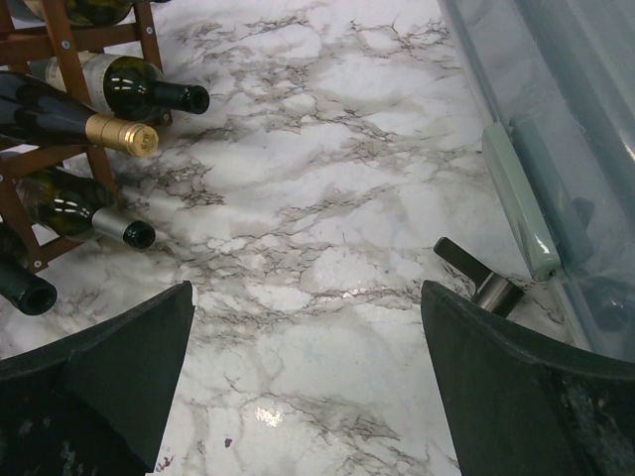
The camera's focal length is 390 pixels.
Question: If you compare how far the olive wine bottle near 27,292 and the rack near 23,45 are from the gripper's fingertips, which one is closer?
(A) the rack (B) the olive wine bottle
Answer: (B)

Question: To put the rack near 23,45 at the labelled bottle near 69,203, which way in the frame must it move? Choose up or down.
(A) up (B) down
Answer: (B)

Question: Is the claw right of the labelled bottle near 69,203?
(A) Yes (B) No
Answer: (A)

